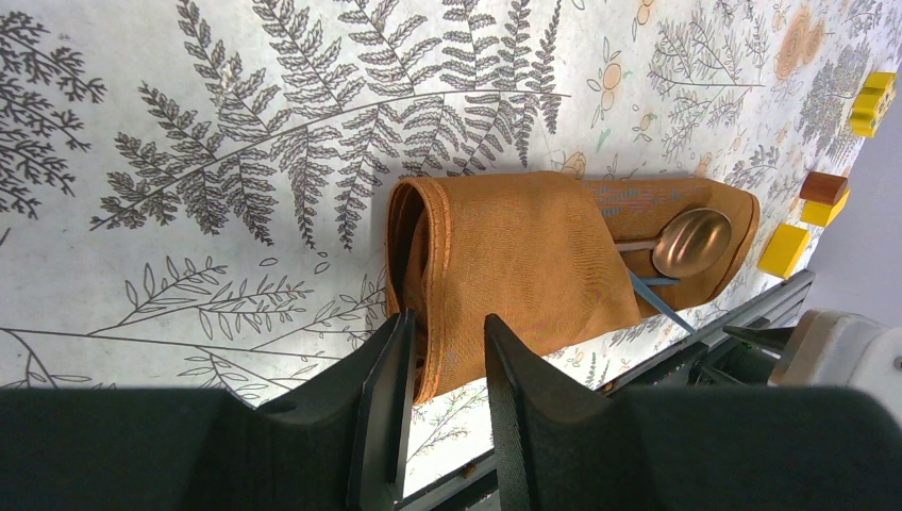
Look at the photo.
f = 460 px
1. distance left right from fingers to the spoon @ 690,244? Reply in plain English.
14.1 cm right, roughly.
2. How far away along the pointing direction is the spoon @ 690,244 from the gripper fingertips? Reply in plain English.
Roughly 9.7 cm ahead of the tips.
